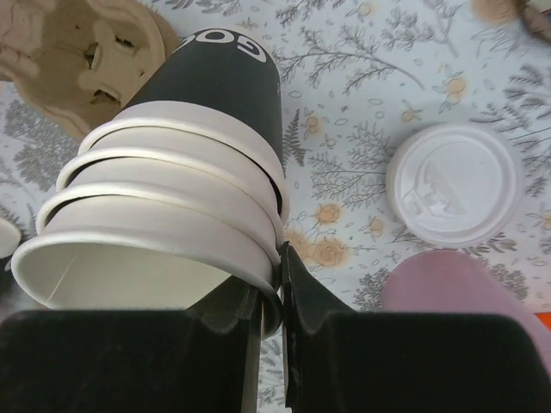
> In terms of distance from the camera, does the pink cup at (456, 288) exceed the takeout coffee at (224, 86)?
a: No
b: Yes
b
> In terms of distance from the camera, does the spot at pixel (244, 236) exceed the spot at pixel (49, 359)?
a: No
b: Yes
b
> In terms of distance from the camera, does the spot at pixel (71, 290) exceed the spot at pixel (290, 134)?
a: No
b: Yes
a
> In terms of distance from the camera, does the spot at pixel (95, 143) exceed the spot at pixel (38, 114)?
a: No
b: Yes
a
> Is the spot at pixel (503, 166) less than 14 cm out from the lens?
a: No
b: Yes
a
